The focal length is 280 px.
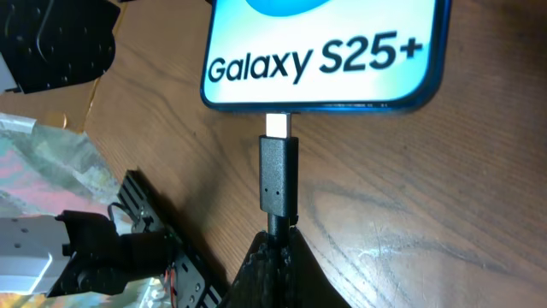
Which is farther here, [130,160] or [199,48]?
[130,160]

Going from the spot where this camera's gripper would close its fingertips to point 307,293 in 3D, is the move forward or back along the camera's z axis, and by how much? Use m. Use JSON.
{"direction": "back", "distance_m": 0.037}

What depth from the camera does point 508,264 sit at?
0.197m

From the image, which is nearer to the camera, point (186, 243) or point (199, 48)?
point (186, 243)

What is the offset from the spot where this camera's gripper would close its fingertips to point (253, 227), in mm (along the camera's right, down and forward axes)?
(-22, 58, 252)

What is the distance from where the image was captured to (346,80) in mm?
66

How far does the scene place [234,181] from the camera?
37.9 cm

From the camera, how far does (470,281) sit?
0.685ft

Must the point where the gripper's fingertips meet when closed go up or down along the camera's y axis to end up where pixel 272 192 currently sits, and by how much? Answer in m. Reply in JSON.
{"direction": "up", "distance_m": 0.023}

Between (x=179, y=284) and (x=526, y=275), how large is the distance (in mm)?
363

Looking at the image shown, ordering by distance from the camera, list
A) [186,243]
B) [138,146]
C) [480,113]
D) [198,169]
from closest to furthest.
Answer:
1. [480,113]
2. [186,243]
3. [198,169]
4. [138,146]

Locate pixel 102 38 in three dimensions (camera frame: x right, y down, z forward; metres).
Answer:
(-0.117, -0.079, 0.191)

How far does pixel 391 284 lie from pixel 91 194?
976 mm

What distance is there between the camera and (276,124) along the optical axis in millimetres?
87

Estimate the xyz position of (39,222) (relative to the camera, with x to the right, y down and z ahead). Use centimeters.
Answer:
(-24.6, 7.4, 29.2)

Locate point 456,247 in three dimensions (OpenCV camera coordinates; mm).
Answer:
(147, 75, 217)

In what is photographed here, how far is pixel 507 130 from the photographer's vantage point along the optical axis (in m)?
0.209

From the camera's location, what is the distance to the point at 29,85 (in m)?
0.180

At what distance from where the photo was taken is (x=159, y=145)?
0.516 metres

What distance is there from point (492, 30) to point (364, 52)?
238mm

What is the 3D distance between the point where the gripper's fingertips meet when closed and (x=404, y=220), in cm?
19.1

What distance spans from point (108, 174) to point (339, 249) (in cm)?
88.5

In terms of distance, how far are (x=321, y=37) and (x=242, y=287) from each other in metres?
0.063

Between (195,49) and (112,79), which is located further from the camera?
(112,79)

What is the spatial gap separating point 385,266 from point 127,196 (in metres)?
0.460

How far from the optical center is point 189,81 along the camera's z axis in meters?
0.484

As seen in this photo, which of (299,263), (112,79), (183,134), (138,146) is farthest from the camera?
(112,79)
